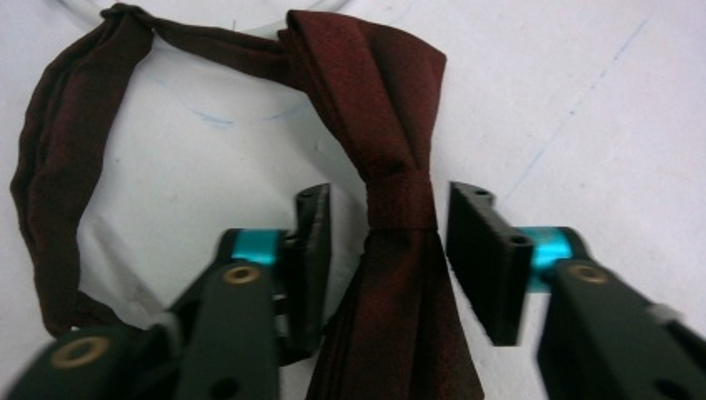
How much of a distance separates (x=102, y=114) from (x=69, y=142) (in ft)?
0.081

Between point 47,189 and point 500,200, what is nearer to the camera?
point 47,189

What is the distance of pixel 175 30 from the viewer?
0.116m

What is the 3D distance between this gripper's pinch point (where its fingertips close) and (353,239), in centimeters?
1.2

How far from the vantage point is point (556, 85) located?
0.451 feet

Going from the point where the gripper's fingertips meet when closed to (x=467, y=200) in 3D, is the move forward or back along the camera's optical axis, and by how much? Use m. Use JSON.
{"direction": "back", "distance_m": 0.028}

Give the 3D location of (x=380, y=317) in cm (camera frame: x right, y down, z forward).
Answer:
(0.6, 2.7, 8.2)

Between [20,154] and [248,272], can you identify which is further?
[20,154]

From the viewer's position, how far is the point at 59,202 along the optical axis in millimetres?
103

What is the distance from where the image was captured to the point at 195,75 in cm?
12.4

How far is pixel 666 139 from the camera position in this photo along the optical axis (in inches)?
5.40

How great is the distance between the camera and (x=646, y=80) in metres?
0.142

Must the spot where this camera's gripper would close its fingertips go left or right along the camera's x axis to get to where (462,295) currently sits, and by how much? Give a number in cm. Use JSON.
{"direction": "right", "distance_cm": 2.1}

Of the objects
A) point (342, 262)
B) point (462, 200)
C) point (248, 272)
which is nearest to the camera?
point (248, 272)

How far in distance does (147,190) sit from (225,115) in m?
0.035

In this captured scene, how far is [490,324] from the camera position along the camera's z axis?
2.97 inches

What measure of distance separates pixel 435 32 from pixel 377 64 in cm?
5.4

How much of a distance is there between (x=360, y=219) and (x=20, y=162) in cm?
9.3

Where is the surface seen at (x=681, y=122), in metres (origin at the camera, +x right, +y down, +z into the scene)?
(0.128, -0.030, 0.139)

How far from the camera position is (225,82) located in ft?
0.407

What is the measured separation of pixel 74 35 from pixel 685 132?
8.89 inches

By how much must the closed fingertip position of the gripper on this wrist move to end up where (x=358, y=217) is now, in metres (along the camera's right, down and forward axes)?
(-0.007, -0.001, 0.006)

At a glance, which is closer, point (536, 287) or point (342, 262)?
point (536, 287)

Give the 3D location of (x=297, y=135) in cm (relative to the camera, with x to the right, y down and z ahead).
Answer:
(-1.9, -2.2, 12.3)

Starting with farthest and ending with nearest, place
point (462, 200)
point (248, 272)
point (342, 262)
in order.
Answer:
point (342, 262) > point (462, 200) > point (248, 272)

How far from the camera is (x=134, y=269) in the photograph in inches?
4.28
